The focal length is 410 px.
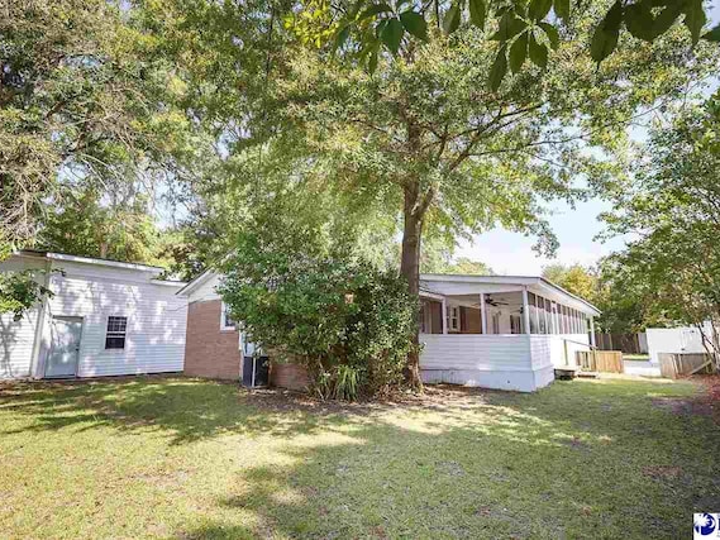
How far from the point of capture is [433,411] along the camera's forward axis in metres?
8.56

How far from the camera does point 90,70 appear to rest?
10.3 metres

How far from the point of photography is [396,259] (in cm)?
2312

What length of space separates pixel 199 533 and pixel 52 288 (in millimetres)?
13795

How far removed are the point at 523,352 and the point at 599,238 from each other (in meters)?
3.85

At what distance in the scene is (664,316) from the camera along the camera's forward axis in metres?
10.5

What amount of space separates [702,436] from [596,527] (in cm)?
441

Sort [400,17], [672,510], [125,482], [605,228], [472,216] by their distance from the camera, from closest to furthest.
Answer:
[400,17] < [672,510] < [125,482] < [605,228] < [472,216]

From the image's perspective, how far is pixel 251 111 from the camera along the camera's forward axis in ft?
28.0

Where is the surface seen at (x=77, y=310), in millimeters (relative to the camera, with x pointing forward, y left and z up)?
(14453, 9889, -1420)

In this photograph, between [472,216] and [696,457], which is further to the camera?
[472,216]

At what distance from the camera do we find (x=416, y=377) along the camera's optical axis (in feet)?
35.2

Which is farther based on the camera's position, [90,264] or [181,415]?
[90,264]

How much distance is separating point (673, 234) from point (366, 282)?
5896 millimetres

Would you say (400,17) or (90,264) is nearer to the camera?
(400,17)

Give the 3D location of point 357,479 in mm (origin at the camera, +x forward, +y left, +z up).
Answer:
(4705, 26, -2434)

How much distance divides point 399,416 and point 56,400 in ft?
25.9

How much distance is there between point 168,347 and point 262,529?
50.0ft

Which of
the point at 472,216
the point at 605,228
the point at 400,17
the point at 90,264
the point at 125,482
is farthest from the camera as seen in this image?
the point at 90,264

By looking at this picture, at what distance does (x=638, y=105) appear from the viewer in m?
7.45

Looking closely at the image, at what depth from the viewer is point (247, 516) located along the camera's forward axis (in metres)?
3.79

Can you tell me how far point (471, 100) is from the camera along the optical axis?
24.6 ft

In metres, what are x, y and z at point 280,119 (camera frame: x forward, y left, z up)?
(8.22, 1.60, 3.04)
